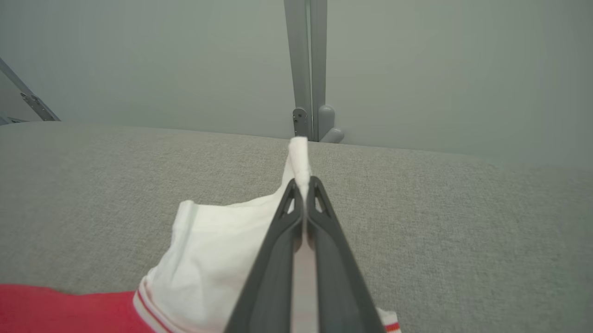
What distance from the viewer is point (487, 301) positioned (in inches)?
5.67

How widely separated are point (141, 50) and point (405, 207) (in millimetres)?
588

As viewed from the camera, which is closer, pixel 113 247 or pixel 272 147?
pixel 113 247

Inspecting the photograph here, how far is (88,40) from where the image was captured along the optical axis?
0.50 m

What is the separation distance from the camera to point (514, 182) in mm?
214

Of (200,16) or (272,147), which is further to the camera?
(200,16)

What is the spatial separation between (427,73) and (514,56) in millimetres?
125

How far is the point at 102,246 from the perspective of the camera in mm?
187

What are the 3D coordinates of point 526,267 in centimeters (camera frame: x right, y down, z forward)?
(16.8, 7.4, 15.7)

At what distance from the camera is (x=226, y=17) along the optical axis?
39.4cm

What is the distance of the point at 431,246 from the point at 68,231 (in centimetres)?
31.2

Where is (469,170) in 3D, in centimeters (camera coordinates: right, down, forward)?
(17.7, 0.6, 22.7)

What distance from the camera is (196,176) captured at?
9.33 inches

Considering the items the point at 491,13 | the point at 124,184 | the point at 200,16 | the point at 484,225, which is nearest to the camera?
the point at 484,225

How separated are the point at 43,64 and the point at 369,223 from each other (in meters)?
0.92

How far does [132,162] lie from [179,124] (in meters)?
0.38

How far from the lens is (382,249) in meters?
0.17

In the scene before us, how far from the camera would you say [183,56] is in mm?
468

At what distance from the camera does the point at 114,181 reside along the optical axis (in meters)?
0.24

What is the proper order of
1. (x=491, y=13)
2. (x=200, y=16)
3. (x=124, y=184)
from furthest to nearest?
(x=200, y=16)
(x=491, y=13)
(x=124, y=184)

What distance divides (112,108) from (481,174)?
850 millimetres

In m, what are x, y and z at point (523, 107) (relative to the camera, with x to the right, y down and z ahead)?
(0.411, -0.106, 0.394)

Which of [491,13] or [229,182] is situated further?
[491,13]
